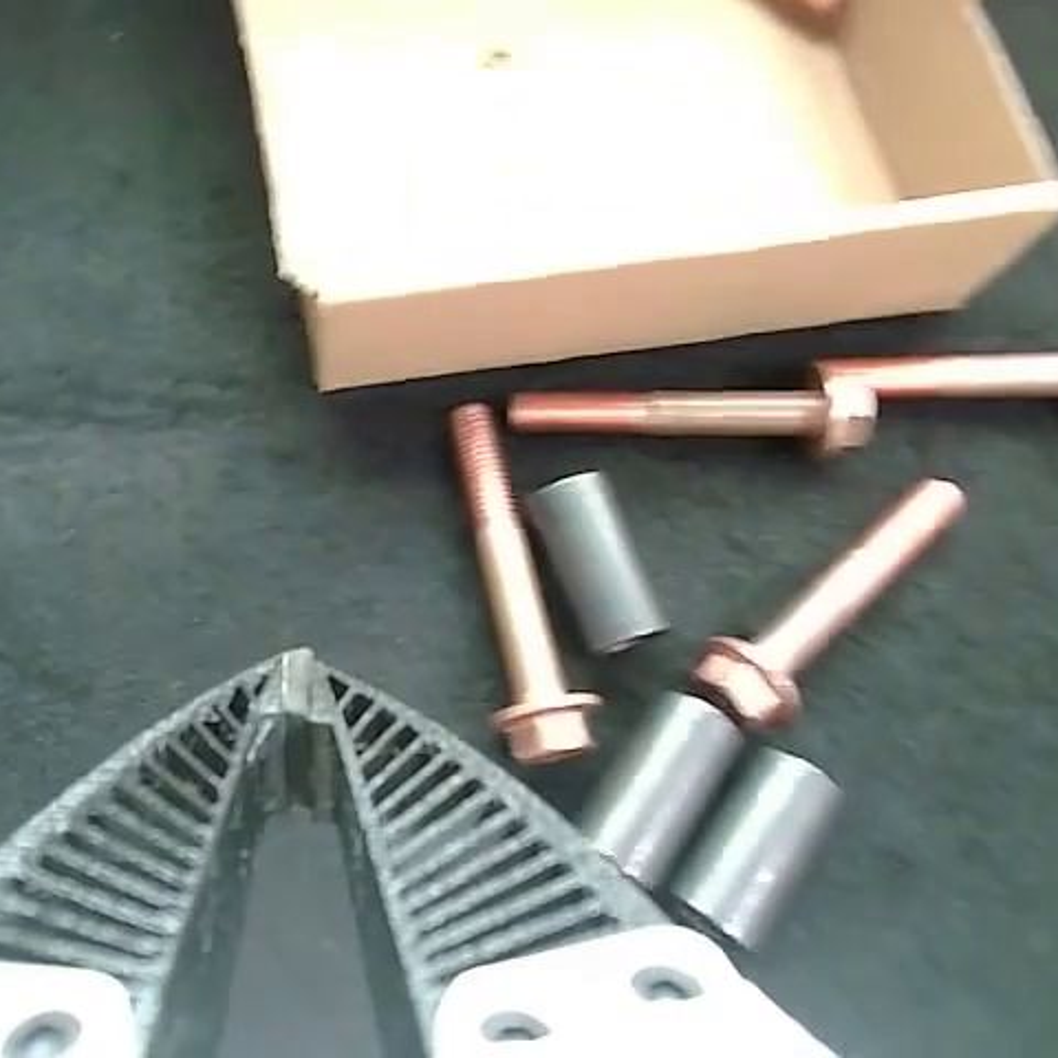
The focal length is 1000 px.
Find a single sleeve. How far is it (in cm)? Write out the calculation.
Pixel: (594, 563)
Opposite edges: (561, 479), (628, 647)
Apparent span = sqrt((628 - 561)**2 + (647 - 479)**2) = 181 px
Real span ~ 3.6 cm
Distance = focal length * real span / apparent span = 1000 * 3.6 / 181 = 19.9 cm
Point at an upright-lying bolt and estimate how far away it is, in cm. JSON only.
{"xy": [505, 583], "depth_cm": 20.0}
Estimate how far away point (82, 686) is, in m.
0.193
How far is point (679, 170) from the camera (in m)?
0.240
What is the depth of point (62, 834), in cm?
9.1
